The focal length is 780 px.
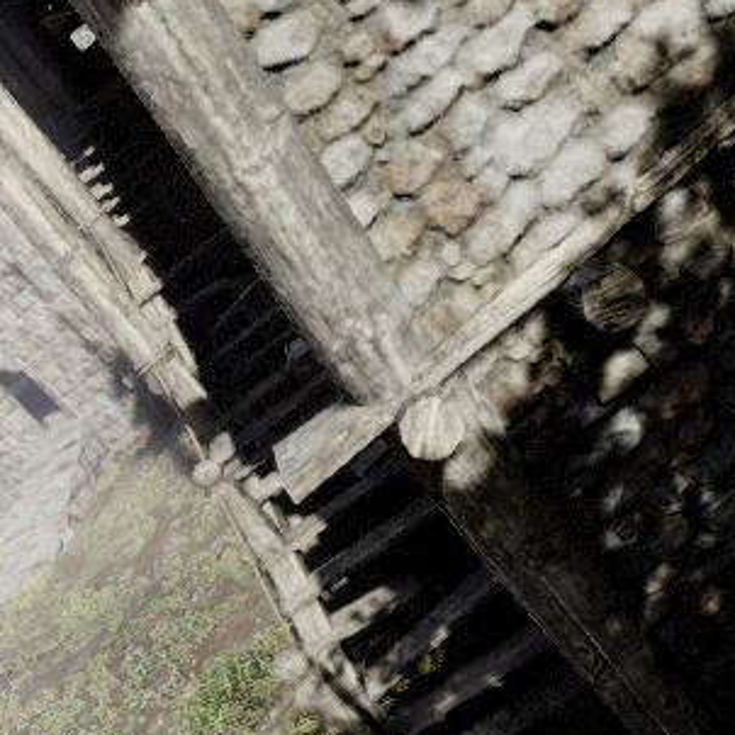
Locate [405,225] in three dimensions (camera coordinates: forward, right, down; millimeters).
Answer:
(3677, 188, -653)

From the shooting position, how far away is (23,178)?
8.12 metres

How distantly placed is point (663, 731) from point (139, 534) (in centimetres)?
1583

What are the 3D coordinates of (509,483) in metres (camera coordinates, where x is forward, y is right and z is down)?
(3.85, 0.73, 0.59)

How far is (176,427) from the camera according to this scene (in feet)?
70.5

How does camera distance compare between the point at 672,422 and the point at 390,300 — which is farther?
the point at 672,422

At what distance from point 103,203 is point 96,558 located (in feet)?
35.4

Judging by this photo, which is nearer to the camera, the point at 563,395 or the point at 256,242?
the point at 256,242

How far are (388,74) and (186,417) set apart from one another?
608 centimetres

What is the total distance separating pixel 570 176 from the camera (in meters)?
3.74

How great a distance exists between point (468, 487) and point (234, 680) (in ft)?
22.5

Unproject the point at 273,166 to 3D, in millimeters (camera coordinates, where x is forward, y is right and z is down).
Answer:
(3423, -388, -847)

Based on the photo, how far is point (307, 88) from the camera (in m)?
3.52

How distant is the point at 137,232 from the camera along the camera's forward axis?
12680 millimetres

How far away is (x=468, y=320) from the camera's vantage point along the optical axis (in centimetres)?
373

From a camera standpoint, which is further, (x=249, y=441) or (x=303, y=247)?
(x=249, y=441)

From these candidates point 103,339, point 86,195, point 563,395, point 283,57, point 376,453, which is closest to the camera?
point 283,57

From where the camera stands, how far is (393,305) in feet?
12.0

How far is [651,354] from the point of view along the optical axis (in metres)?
3.98

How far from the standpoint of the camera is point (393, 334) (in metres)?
3.66

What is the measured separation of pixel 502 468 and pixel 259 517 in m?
4.46

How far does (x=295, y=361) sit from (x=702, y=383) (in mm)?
2526

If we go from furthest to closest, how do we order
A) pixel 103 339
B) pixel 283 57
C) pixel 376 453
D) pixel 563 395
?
pixel 103 339
pixel 376 453
pixel 563 395
pixel 283 57
